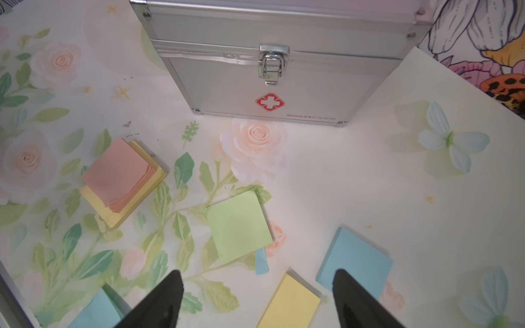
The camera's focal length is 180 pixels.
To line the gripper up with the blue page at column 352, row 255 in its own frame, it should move 0.130 m right and 0.123 m down.
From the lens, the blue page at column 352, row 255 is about 0.254 m away.
